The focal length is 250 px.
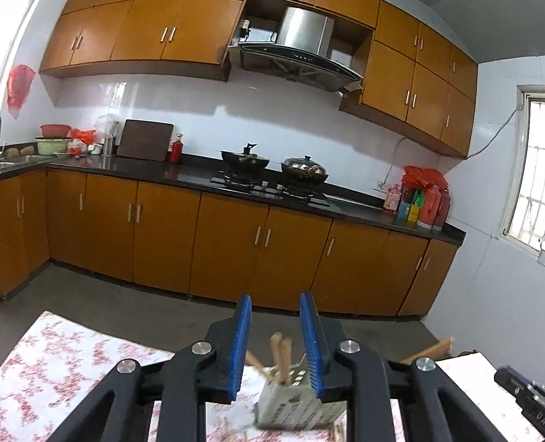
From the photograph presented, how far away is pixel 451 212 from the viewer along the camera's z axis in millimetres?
1744

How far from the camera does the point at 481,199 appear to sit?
4.742ft

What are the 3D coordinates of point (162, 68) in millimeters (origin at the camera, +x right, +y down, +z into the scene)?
(-771, -1084, 1413)

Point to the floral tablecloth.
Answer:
(53,379)

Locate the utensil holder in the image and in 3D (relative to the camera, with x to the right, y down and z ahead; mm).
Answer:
(297, 404), at (32, 236, 260)

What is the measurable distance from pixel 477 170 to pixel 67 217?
2996 millimetres

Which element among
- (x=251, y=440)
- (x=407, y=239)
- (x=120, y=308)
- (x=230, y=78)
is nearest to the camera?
(x=251, y=440)

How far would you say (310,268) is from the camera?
4.923ft

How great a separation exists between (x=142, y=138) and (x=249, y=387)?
1.810 meters

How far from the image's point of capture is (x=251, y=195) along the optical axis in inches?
52.58

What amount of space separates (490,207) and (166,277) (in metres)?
2.321

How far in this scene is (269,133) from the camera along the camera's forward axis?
1786 millimetres

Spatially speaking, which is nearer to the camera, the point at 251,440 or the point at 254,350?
the point at 251,440

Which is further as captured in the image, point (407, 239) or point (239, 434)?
point (407, 239)

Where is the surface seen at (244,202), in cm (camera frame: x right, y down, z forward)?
(-14.8, -9.8, 134.5)

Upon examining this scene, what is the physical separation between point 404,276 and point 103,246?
2.042 m

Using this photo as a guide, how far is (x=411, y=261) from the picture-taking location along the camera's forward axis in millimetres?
1569

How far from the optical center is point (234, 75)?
1.639 metres

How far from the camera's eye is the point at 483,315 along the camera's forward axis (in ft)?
3.960
